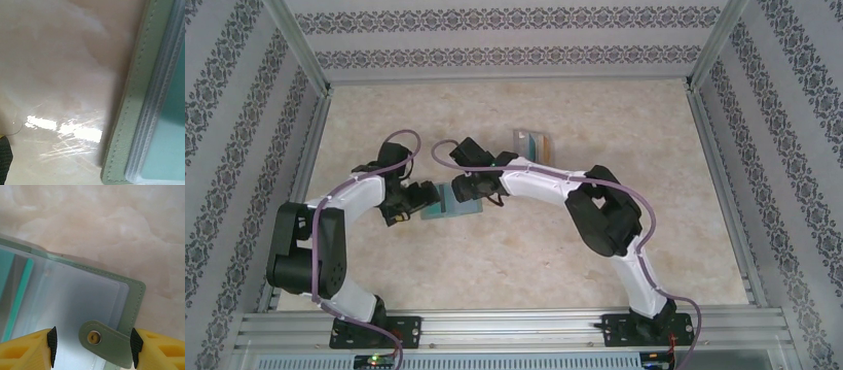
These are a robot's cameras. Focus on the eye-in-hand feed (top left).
* **lateral and vertical TCP move to the grey-green cover at (136, 78):** 1 cm to the right / 2 cm up
* **the grey-green cover at (136, 78) distance along gripper axis:** 2 cm
